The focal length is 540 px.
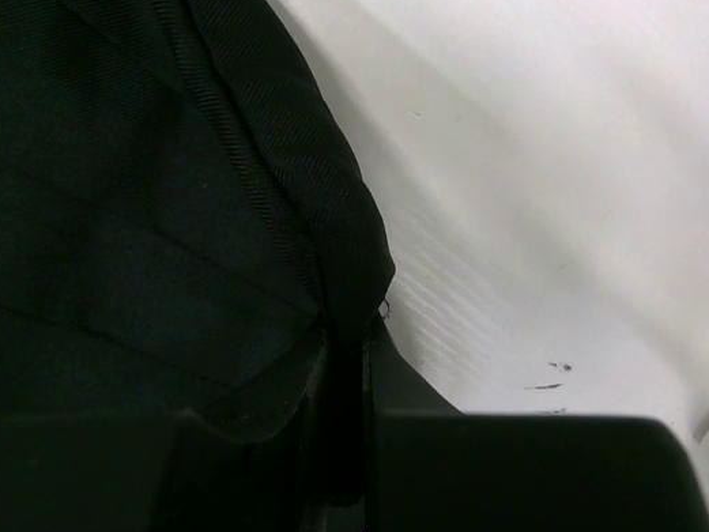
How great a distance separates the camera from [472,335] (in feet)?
0.715

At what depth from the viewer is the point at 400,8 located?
0.171 metres

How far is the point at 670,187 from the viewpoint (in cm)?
19.9

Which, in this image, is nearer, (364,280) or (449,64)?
(364,280)

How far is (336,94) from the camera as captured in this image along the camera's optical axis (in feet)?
0.590

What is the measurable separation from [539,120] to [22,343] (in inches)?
7.96

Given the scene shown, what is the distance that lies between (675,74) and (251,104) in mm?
150

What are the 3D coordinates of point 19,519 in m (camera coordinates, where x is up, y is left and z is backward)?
(-0.014, 0.019, -0.031)

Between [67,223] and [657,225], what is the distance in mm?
219

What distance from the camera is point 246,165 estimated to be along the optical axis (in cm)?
14.6

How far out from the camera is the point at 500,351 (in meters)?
0.222

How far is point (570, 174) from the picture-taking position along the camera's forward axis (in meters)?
0.195

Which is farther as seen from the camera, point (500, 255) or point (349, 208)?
point (500, 255)

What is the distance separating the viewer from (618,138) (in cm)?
19.1

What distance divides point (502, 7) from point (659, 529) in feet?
0.583

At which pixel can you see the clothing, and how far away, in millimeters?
(129, 199), 184 millimeters

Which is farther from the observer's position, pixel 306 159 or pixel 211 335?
pixel 211 335

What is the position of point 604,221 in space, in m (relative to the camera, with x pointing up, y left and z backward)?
(0.017, -0.097, -0.203)
